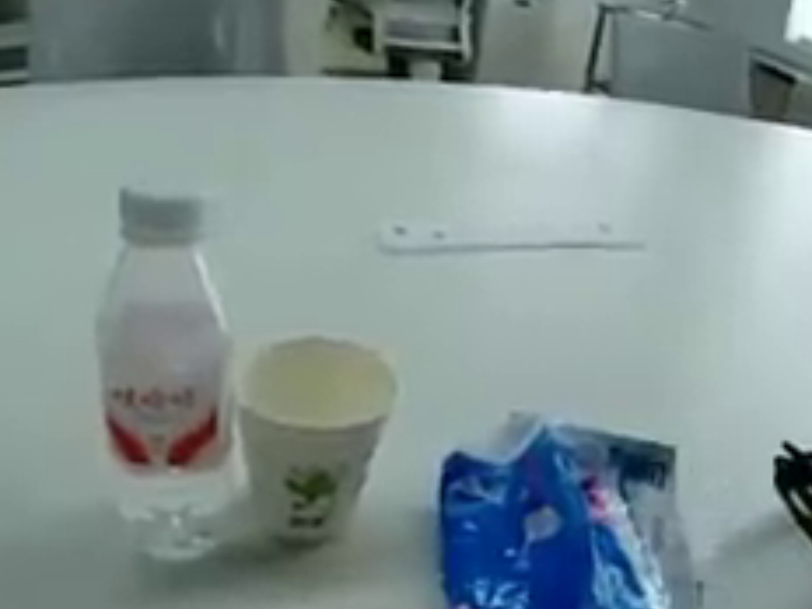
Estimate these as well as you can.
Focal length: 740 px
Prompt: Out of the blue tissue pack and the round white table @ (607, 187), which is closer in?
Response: blue tissue pack

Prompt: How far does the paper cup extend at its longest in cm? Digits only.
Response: 9.6

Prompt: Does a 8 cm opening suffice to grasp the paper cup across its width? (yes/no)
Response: yes

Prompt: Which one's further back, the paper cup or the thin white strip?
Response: thin white strip

